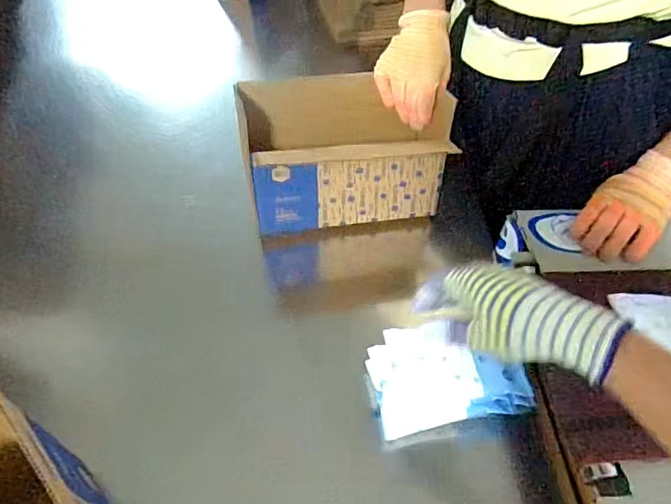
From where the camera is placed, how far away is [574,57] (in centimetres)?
57.4

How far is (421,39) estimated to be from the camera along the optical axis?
62.7 cm

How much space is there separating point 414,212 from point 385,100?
151 mm

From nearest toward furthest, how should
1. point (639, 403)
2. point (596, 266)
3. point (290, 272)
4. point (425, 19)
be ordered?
point (639, 403), point (596, 266), point (425, 19), point (290, 272)

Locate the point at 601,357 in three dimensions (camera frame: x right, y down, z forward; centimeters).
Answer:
(17.3, 6.9, 33.3)

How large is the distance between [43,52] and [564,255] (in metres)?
1.224

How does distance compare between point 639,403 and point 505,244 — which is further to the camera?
point 505,244

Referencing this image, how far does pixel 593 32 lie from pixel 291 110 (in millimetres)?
360

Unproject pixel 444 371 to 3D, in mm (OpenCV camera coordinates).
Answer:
(107, 118, 505)

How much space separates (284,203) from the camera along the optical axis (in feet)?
2.120

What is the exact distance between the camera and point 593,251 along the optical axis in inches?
22.75

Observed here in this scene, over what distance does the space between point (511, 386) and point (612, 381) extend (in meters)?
0.173

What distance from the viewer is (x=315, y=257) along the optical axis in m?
0.707

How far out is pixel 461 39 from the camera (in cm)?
67.2

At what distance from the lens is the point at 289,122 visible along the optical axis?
67.9cm

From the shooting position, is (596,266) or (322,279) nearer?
(596,266)

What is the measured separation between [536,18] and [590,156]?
18.3cm

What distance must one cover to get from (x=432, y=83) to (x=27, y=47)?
3.333 feet

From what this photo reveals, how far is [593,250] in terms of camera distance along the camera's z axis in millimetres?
577

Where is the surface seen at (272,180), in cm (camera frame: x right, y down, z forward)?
(-7.6, -8.6, 62.2)

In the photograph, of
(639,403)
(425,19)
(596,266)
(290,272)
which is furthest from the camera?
(290,272)

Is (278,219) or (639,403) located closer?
(639,403)

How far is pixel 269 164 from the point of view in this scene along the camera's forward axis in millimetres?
608
